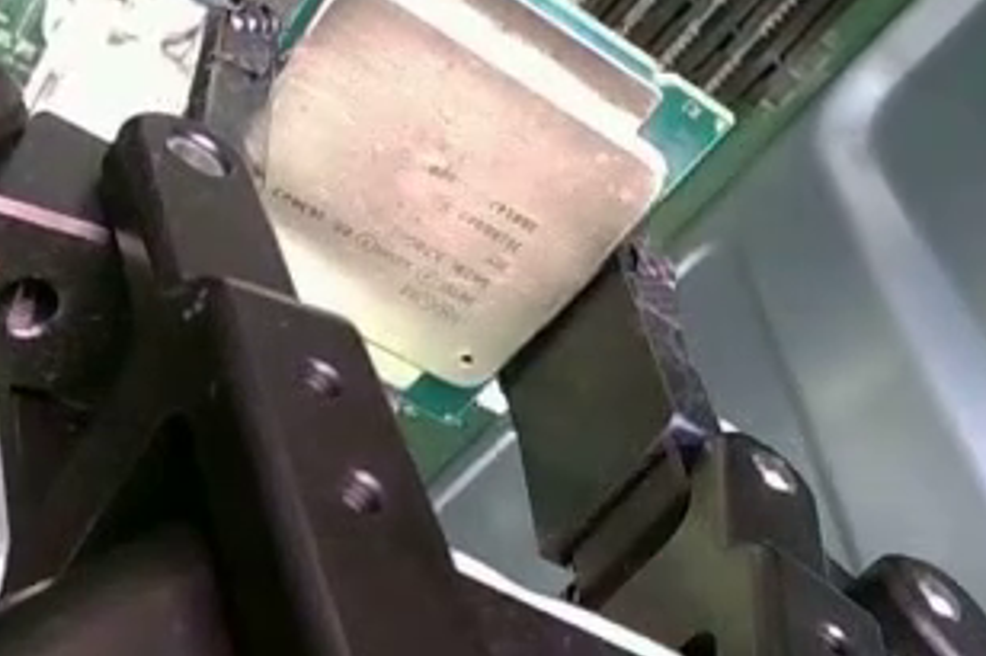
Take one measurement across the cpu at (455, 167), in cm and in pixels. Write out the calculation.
Physical size ≈ 4.5 cm
Edges: (287, 51), (600, 267)
Size in the image = sqrt((600 - 287)^2 + (267 - 51)^2) = 380 px
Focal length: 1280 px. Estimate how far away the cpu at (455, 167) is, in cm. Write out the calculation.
Depth = focal length * physical size / size in the image = 1280 * 4.5 / 380 = 15.2 cm
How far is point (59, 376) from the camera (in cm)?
11.4
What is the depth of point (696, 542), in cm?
11.9
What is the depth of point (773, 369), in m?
0.212
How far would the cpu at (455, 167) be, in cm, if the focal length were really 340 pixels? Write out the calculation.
Depth = focal length * physical size / size in the image = 340 * 4.5 / 380 = 4.0 cm
